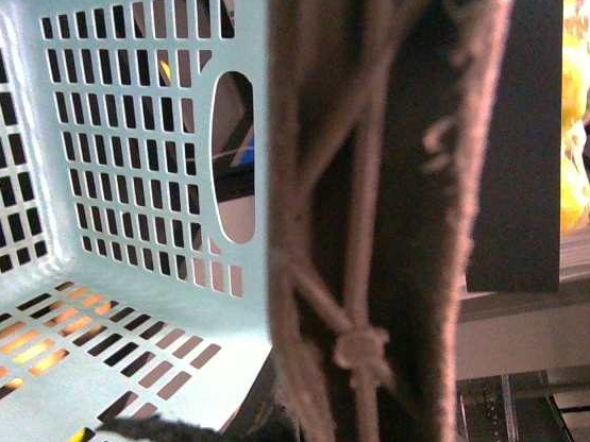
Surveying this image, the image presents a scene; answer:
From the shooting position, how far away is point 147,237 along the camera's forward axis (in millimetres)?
455

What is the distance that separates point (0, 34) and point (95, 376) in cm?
23.3

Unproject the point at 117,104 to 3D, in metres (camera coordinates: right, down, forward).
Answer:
(-0.119, -0.078, 0.283)

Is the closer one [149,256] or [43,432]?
[43,432]

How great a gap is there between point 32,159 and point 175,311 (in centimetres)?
15.6

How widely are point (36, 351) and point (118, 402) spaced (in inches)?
3.16

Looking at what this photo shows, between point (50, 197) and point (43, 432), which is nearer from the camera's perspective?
point (43, 432)

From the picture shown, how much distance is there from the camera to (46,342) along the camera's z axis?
0.281 metres

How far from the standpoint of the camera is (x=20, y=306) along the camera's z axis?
0.316 metres

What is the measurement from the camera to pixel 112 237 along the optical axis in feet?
1.061

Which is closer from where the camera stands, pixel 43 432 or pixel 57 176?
pixel 43 432

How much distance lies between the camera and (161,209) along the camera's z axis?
0.295 metres

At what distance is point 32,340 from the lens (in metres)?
0.282

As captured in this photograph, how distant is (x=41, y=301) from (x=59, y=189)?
8.8 centimetres

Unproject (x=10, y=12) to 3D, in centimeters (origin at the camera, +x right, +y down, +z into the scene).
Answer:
(-19.2, -14.1, 28.5)

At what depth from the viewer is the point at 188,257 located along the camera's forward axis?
0.990 feet

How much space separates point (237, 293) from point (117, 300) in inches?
3.70

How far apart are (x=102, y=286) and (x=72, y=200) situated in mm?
75

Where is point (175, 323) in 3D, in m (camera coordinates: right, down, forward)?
(-0.084, 0.072, 0.293)

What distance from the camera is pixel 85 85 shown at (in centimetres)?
29.6

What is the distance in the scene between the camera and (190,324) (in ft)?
0.958
